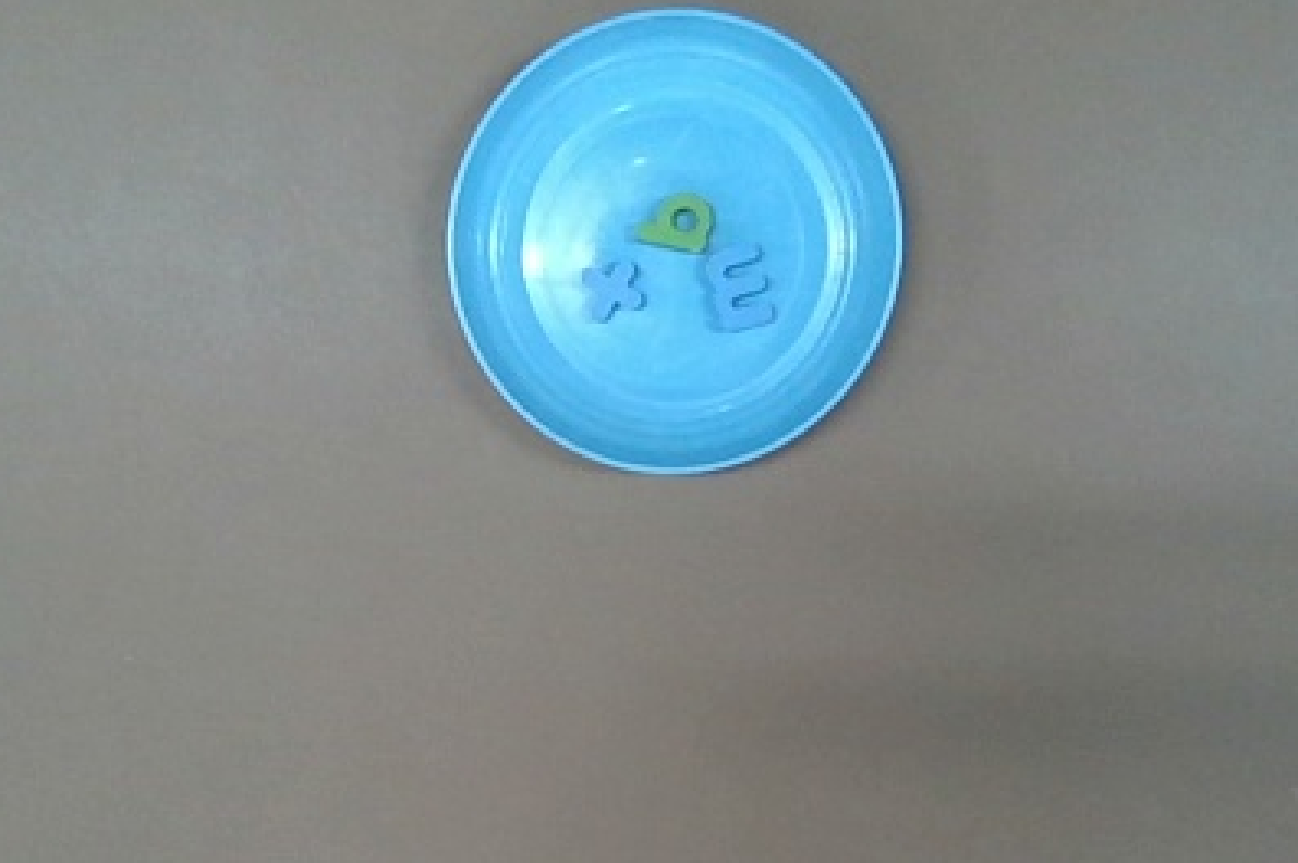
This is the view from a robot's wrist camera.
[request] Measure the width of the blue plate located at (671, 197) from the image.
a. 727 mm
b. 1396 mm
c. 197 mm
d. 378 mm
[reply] c
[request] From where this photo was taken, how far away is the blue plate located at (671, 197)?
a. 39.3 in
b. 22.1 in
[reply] b
